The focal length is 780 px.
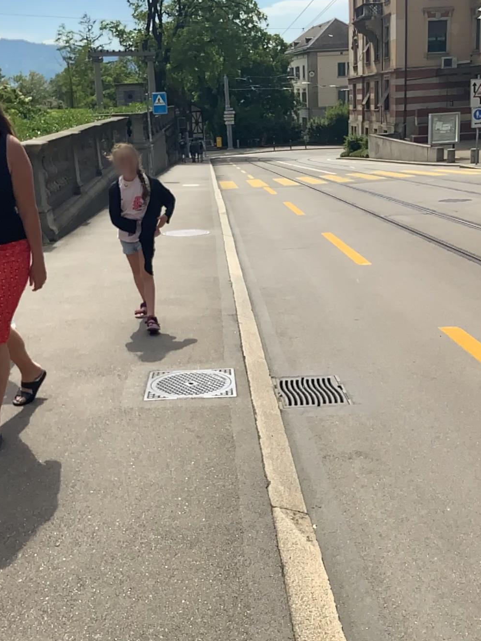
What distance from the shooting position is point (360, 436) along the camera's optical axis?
383 cm

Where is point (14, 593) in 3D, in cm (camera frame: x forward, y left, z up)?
(249, 71, -86)

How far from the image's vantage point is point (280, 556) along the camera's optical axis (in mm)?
2646

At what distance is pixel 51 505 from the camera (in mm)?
3048

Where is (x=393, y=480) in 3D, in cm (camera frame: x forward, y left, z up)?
(335, -66, -69)

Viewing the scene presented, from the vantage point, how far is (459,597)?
253 cm

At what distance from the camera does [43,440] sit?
370 cm

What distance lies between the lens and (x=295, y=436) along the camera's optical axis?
3.93 meters

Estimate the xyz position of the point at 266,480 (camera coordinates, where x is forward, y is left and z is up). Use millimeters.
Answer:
(3175, -104, -648)

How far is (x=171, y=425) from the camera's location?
3834mm

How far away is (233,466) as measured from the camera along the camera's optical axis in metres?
3.36

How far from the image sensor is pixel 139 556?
2.67 metres
